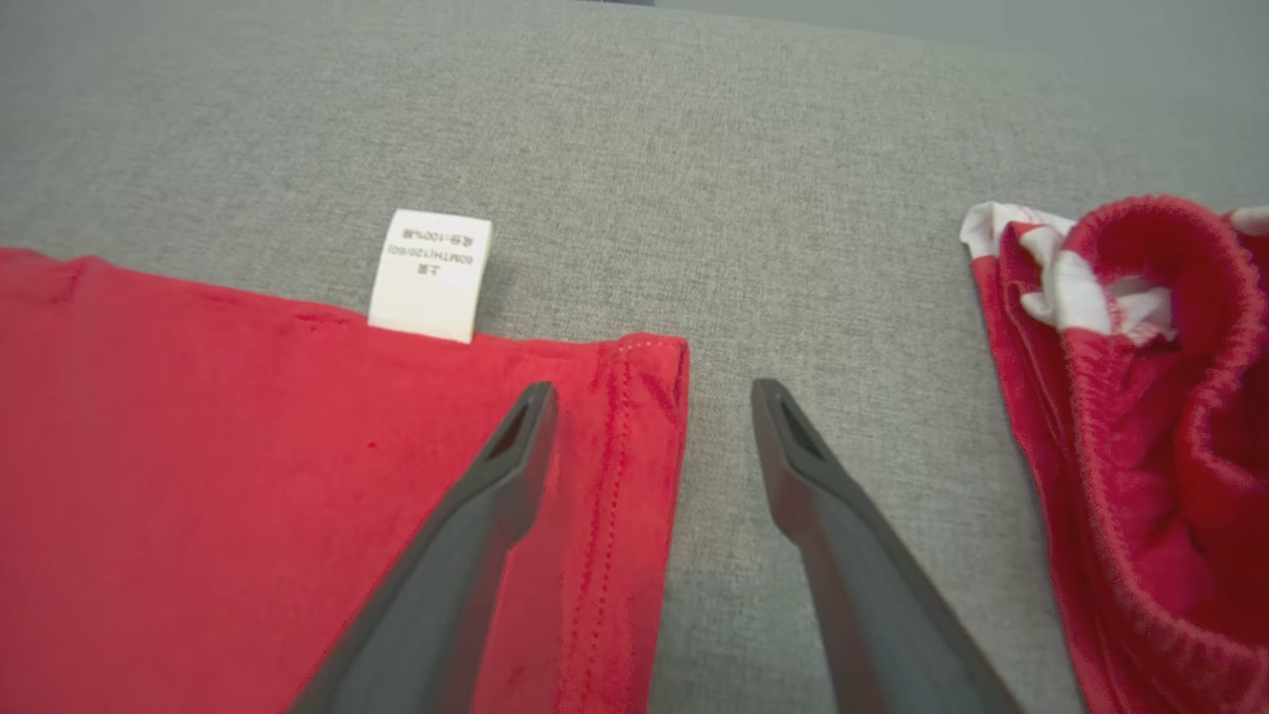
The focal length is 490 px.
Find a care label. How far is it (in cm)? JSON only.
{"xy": [429, 275], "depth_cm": 12.5}
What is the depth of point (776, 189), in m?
0.161
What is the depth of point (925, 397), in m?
0.129
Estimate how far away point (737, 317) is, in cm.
13.8
